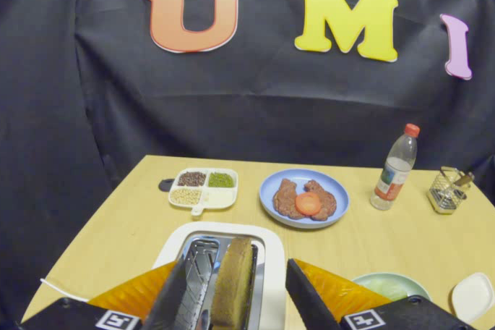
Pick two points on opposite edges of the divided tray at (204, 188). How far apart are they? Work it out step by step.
Physical span ≈ 15.7 cm
Edges: (169, 191), (237, 191)
Apparent span = 237 − 169 = 68 px
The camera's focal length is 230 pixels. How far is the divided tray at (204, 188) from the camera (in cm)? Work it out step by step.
Depth = focal length × physical span / apparent span = 230 × 15.7 / 68 = 53.1 cm
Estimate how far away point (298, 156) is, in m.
0.80
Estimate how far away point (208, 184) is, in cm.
54.8
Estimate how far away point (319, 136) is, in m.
0.76
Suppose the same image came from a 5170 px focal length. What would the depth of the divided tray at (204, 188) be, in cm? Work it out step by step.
Depth = focal length × physical span / apparent span = 5170 × 15.7 / 68 = 1193.7 cm
